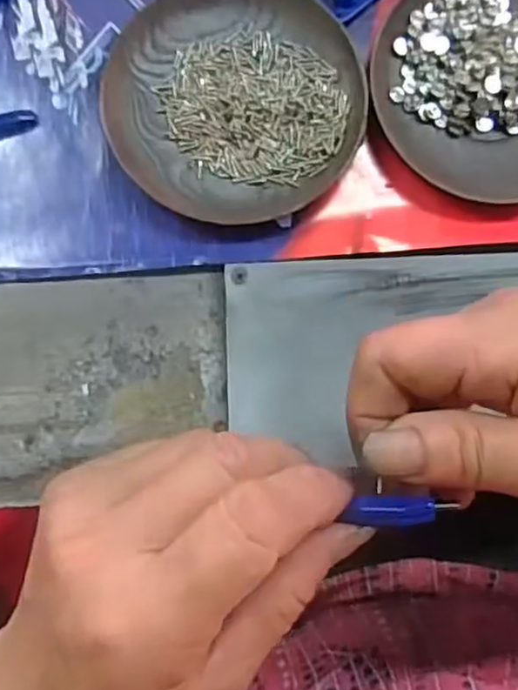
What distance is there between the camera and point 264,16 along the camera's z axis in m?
0.302

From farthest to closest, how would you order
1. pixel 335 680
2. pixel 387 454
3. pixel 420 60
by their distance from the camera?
pixel 335 680 → pixel 420 60 → pixel 387 454

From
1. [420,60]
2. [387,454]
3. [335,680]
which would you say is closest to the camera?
[387,454]

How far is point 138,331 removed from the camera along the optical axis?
11.90 inches

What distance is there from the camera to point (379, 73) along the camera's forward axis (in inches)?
11.58

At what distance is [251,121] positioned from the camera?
0.976 ft

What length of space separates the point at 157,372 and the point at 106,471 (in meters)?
0.109

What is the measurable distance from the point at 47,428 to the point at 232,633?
0.481ft

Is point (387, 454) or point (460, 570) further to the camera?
point (460, 570)

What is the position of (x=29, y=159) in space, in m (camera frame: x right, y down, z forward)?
(-0.107, -0.087, 0.305)

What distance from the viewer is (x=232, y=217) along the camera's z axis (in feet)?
0.977

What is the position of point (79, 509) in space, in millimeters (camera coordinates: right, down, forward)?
(-48, 44, 184)

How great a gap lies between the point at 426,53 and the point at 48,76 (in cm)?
17.9

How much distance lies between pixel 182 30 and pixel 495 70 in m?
0.147

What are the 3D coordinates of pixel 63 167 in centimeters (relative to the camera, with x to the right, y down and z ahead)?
(-9.1, -8.3, 30.5)

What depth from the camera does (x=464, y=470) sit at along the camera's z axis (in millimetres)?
177

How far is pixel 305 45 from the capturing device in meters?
0.300

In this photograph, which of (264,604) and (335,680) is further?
(335,680)

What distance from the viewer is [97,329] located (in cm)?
30.2

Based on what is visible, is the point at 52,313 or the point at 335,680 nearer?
the point at 52,313

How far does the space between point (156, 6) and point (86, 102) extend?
55 mm

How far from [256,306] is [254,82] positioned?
0.349 ft

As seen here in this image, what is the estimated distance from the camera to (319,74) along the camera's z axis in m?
0.299
